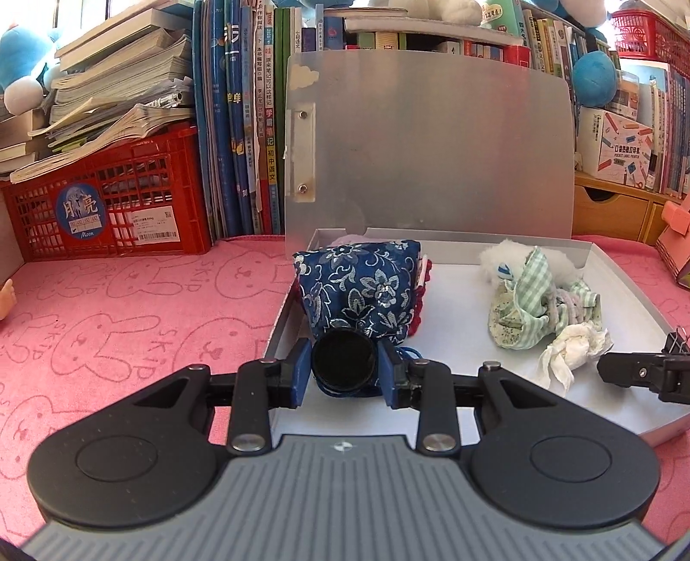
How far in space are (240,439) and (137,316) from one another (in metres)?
0.227

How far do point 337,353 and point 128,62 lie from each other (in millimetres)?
335

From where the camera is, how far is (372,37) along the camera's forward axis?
10.70 inches

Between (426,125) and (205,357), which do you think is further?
(426,125)

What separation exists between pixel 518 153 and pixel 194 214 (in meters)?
0.346

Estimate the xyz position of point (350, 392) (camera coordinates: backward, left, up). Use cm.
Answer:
(-14.0, -0.3, -5.5)

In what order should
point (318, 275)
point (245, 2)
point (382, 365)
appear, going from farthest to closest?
point (245, 2)
point (318, 275)
point (382, 365)

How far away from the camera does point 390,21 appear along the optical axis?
25.7 cm

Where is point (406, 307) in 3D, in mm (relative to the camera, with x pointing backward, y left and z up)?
(-171, -33, -19)

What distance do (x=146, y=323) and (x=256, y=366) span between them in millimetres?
182

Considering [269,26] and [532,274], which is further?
[269,26]

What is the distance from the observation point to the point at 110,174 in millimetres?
280

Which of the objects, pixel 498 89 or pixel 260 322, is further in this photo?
pixel 498 89

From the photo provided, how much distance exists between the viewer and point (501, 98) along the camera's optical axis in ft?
0.894

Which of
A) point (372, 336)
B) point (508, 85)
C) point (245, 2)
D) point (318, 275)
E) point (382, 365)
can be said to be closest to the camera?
point (382, 365)

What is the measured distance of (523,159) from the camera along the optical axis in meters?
0.289

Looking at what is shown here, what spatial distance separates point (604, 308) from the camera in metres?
0.218

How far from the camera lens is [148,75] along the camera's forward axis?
22.3 centimetres

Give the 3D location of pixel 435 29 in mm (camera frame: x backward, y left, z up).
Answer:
(-260, -96, 255)

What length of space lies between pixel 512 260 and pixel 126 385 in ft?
0.970

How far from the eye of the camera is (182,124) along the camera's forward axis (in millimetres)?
265

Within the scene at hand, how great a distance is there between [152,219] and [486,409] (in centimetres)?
35.4

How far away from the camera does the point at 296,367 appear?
4.22 inches
